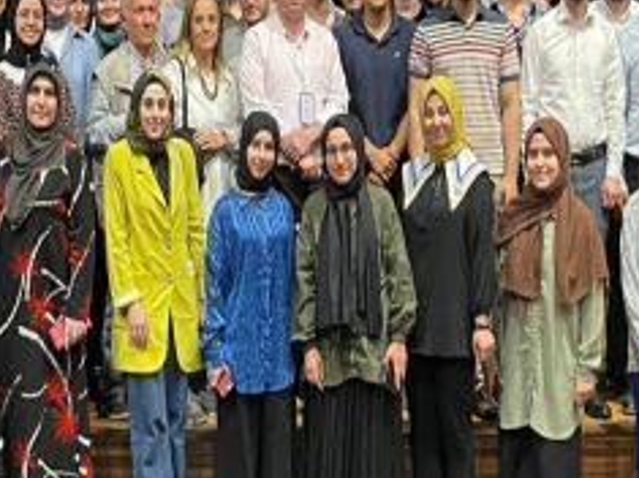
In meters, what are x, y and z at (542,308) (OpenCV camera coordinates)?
(0.60, 0.19, 4.94)

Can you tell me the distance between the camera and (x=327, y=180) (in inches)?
191

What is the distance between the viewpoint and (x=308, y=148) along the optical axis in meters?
4.97

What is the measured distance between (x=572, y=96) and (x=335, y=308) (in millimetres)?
1002

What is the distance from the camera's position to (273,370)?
191 inches

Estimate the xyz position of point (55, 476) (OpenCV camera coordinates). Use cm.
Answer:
(-72, 66, 486)

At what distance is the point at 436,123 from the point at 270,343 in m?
0.74

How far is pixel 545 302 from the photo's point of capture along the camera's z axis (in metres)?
4.93

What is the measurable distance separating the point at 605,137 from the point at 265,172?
1094 millimetres

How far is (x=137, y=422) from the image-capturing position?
15.9 feet

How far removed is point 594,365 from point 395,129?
894mm

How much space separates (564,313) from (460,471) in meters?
0.53

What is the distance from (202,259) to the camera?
16.1 feet

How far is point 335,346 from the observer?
488 centimetres

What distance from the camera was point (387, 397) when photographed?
16.2ft

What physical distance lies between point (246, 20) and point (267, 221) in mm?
849

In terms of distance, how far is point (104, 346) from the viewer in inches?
206

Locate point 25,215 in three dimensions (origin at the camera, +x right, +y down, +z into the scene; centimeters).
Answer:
(-78, -6, 472)
